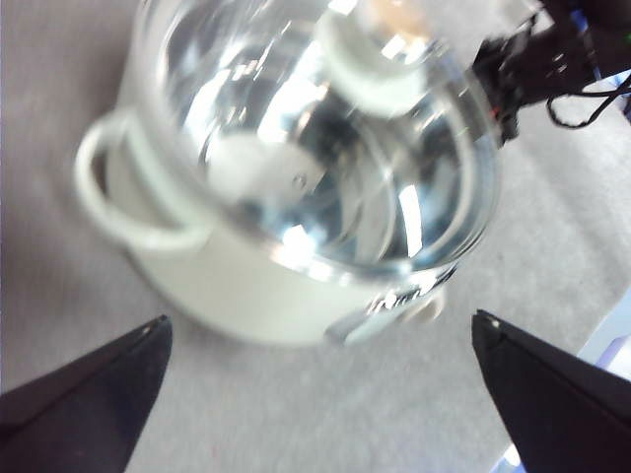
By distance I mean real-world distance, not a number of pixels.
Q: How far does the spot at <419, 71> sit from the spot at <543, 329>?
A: 344mm.
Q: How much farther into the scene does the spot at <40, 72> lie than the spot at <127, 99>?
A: 123mm.
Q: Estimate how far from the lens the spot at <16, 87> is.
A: 336mm.
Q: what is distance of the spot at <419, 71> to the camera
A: 243mm.
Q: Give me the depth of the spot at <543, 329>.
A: 470mm.
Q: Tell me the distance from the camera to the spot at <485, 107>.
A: 329mm.
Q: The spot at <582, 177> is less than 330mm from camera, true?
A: No.
